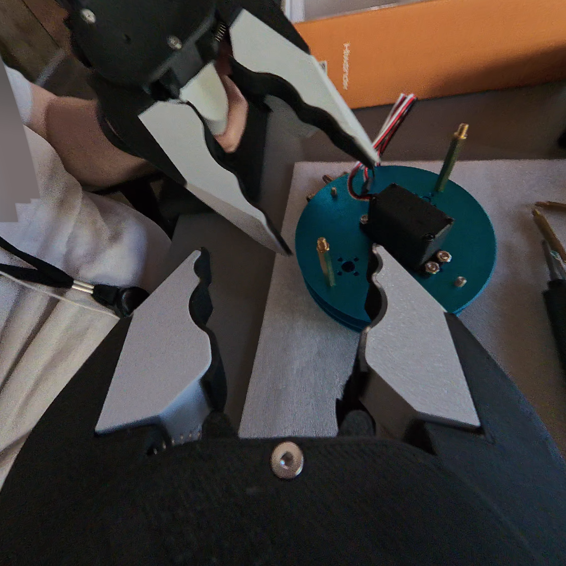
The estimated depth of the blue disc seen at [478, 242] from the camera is 15.7 centimeters.
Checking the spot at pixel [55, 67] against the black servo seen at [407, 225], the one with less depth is the black servo seen at [407, 225].
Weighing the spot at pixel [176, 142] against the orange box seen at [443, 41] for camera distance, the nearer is the spot at pixel [176, 142].
